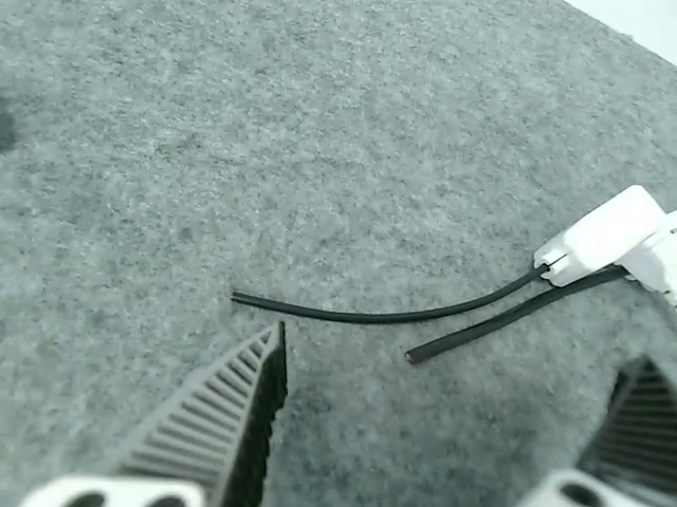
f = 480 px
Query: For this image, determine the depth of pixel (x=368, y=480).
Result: About 15.4 centimetres
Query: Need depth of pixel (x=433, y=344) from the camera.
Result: About 17.3 centimetres
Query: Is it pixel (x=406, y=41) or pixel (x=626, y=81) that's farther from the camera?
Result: Pixel (x=626, y=81)
